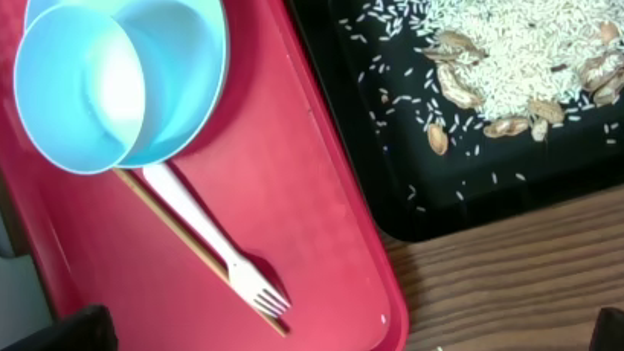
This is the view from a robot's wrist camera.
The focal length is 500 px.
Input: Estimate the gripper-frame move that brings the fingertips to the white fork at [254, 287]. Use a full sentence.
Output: It's 7.4 centimetres to the left, 17.7 centimetres down and 22.0 centimetres forward.
